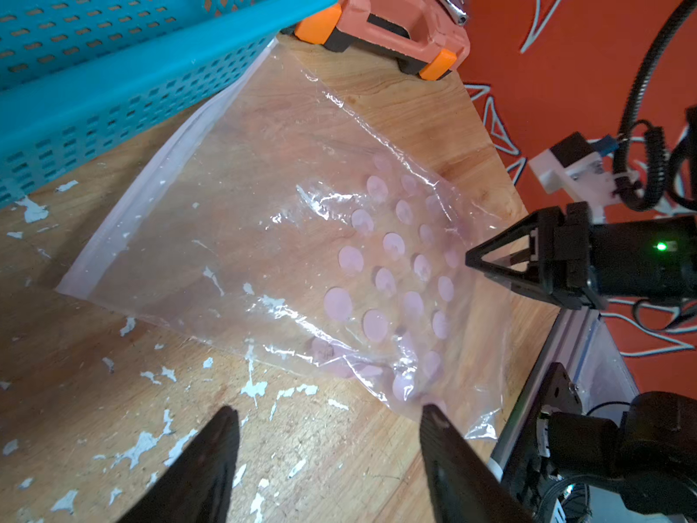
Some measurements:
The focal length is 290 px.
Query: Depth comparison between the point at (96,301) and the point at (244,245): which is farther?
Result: The point at (244,245)
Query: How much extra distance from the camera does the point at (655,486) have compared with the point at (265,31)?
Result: Approximately 14.2 centimeters
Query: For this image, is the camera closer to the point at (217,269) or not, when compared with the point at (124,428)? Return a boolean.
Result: False
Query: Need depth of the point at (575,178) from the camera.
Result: Approximately 27.7 centimeters
